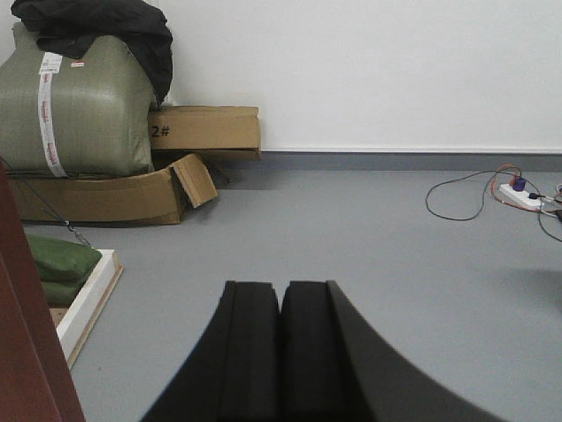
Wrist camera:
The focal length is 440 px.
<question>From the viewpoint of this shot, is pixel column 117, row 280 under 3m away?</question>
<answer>yes</answer>
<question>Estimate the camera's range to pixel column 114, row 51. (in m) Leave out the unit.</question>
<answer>1.75</answer>
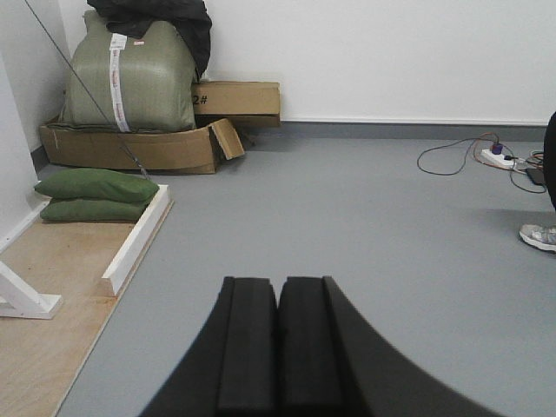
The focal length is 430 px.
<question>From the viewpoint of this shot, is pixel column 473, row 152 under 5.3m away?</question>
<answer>yes</answer>
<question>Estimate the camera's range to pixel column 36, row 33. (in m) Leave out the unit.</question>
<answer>2.27</answer>
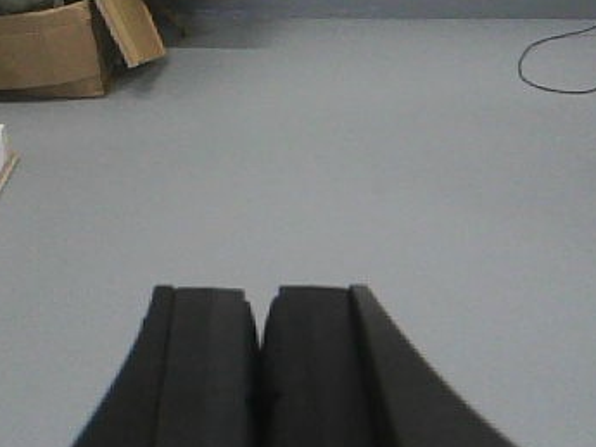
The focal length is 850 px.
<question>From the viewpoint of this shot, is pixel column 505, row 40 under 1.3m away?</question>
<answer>no</answer>
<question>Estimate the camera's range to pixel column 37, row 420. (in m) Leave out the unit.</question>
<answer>1.30</answer>
